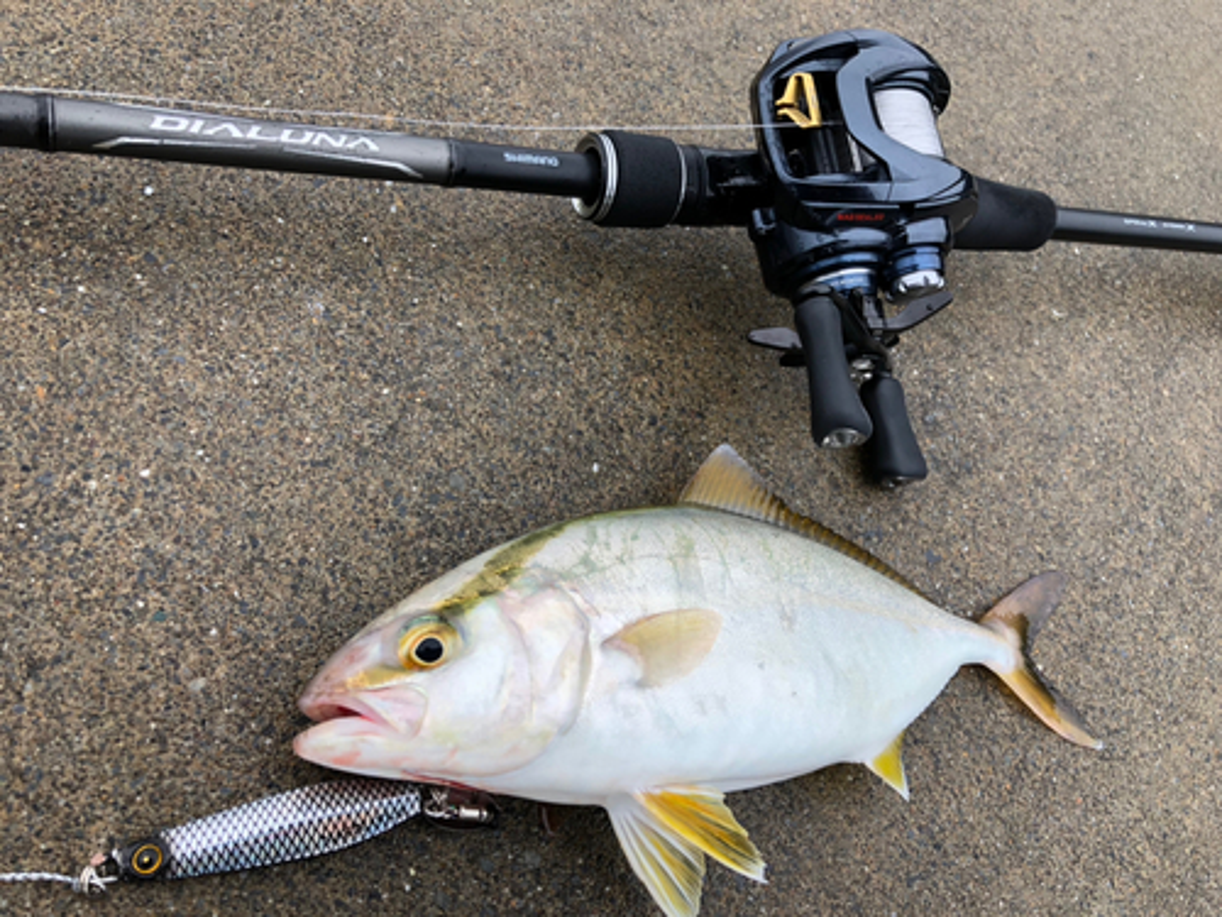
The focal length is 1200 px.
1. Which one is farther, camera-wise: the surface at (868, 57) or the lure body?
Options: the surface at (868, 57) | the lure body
the surface at (868, 57)
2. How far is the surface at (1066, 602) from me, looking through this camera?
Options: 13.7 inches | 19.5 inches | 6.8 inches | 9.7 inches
19.5 inches
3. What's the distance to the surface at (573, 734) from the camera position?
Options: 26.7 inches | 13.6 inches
13.6 inches
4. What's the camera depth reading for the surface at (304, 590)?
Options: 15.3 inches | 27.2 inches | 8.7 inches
15.3 inches
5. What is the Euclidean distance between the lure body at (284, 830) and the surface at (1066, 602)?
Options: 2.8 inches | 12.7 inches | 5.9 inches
12.7 inches
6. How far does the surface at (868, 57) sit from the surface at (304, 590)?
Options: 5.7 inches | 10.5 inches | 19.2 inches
10.5 inches
